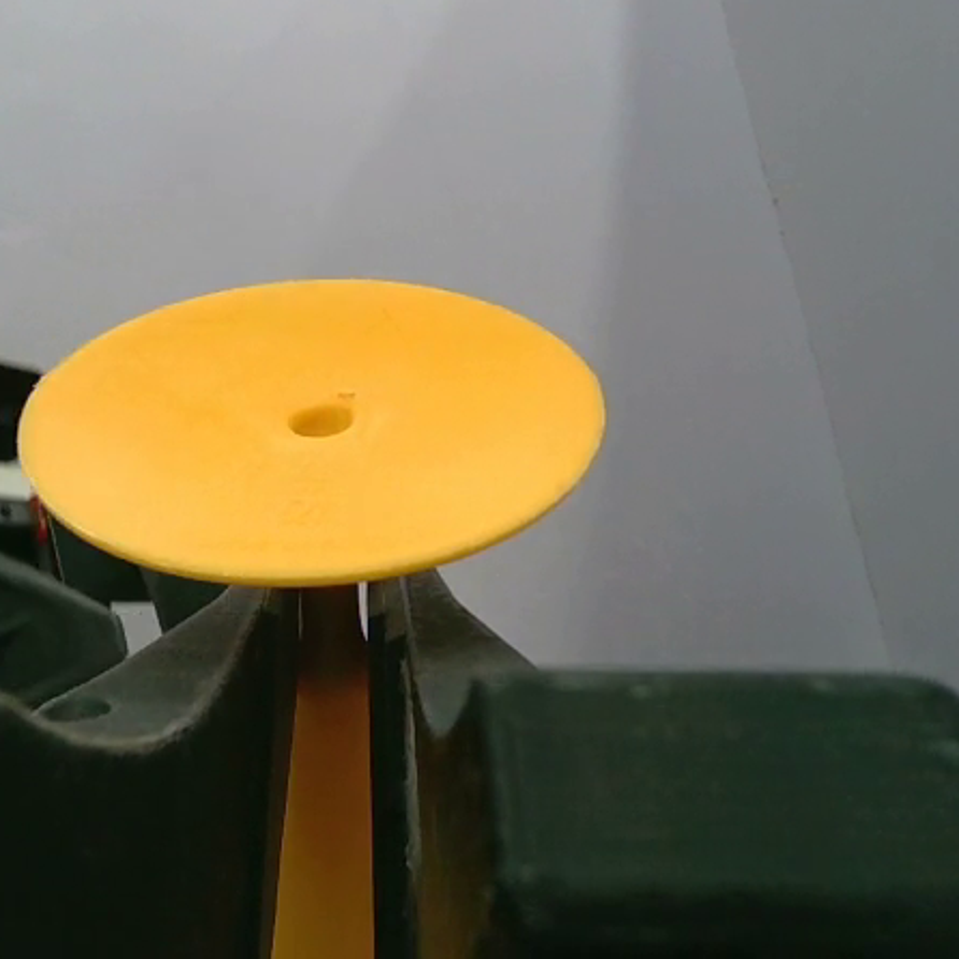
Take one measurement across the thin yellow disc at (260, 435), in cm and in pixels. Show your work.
Real size ≈ 7.2 cm
Opposite edges: (20, 448), (604, 418)
Size in the image = √((604 - 20)² + (448 - 418)²) = 585 px
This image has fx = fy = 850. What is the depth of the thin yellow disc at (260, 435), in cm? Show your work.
Distance from the camera = focal length · real size / size in the image = 850 · 7.2 / 585 = 10.5 cm
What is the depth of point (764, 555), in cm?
83.0
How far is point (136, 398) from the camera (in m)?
0.11
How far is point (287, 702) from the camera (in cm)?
10.3
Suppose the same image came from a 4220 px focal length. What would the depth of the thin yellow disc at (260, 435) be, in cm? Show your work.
Distance from the camera = focal length · real size / size in the image = 4220 · 7.2 / 585 = 51.9 cm
